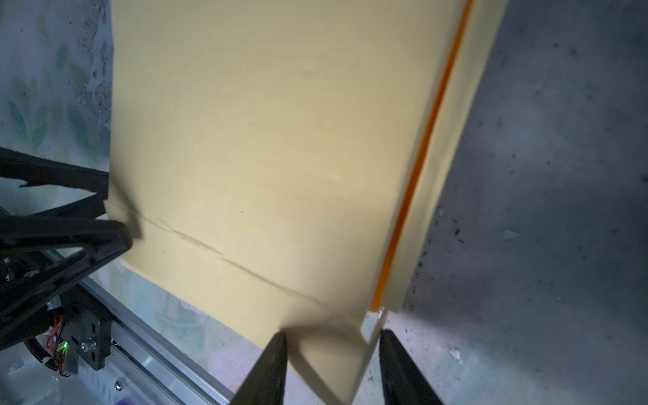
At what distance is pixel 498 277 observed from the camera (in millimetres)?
106

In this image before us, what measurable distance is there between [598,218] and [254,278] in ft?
0.46

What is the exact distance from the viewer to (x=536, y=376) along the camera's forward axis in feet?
0.35

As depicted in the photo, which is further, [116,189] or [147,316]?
[147,316]

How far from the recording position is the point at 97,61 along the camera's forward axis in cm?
19.0

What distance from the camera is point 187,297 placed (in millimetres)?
114

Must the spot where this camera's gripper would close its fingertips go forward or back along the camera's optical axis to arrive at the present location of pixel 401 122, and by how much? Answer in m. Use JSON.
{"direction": "back", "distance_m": 0.028}

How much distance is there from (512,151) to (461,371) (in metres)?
0.10

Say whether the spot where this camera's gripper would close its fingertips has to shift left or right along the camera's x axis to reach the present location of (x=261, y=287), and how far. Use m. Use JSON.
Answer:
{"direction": "left", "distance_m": 0.027}

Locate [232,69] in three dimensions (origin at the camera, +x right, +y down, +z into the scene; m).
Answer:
(-0.036, -0.049, 0.084)

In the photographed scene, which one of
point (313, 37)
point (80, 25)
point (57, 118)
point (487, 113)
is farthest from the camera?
point (57, 118)

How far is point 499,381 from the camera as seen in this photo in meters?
0.11

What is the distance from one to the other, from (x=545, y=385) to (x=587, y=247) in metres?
0.06

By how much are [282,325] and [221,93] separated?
0.291 feet

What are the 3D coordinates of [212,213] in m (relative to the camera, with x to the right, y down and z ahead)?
(-0.050, 0.001, 0.097)

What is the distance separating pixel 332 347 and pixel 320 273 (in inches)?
1.06

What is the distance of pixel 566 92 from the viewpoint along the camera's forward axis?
0.09 metres

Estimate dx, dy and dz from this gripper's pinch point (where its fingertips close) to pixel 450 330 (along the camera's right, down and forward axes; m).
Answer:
(0.063, 0.006, 0.022)

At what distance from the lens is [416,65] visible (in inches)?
2.46

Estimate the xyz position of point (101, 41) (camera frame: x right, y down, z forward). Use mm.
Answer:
(-184, -129, 185)

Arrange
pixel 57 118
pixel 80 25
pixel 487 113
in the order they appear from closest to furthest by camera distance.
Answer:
pixel 487 113 → pixel 80 25 → pixel 57 118

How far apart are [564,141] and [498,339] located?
0.283 ft

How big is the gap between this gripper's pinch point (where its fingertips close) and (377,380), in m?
0.07

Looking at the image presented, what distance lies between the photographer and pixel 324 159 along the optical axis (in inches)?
2.99

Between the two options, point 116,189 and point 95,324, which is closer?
point 116,189

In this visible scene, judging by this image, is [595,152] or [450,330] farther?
[450,330]

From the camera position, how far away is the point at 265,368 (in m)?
0.07
